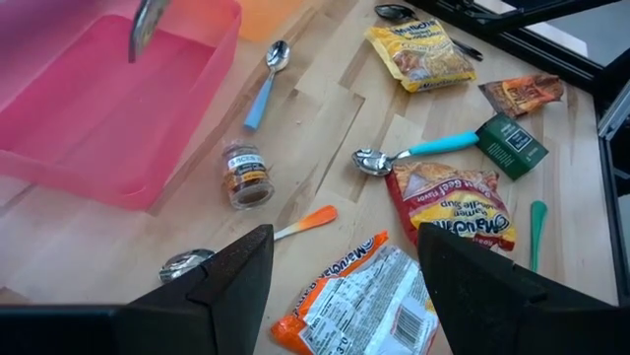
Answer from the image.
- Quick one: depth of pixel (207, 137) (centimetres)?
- 34.2 centimetres
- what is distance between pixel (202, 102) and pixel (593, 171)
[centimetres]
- 54.9 centimetres
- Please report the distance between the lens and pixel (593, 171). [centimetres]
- 46.6 centimetres
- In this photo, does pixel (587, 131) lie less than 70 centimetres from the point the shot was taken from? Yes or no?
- Yes
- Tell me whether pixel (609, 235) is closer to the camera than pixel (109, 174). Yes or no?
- No
